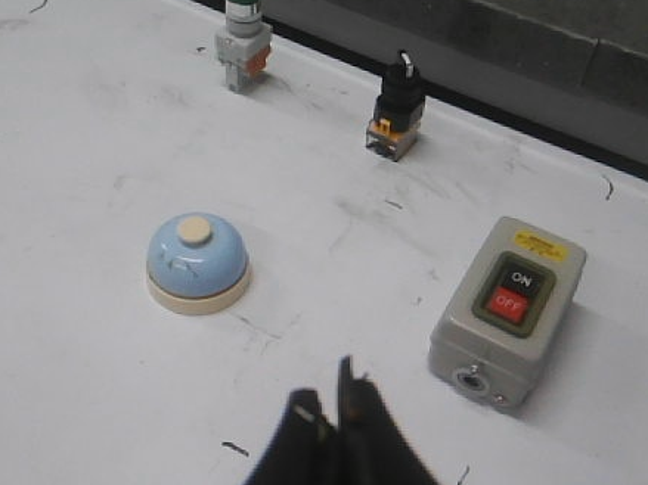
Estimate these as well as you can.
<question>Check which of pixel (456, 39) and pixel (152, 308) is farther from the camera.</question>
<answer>Probably pixel (456, 39).</answer>
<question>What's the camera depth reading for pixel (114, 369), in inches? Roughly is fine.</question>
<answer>Pixel (114, 369) sits about 16 inches away.</answer>
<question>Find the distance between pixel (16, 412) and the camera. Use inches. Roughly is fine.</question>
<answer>The camera is 15 inches from pixel (16, 412).</answer>
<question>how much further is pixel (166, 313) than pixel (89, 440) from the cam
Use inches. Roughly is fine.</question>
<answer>My estimate is 2 inches.</answer>
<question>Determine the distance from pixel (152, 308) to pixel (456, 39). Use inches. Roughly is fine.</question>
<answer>It comes to 12 inches.</answer>
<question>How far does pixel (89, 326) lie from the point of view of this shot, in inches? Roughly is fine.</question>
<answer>About 16 inches from the camera.</answer>
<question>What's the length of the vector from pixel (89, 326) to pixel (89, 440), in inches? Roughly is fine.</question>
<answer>Around 3 inches.</answer>
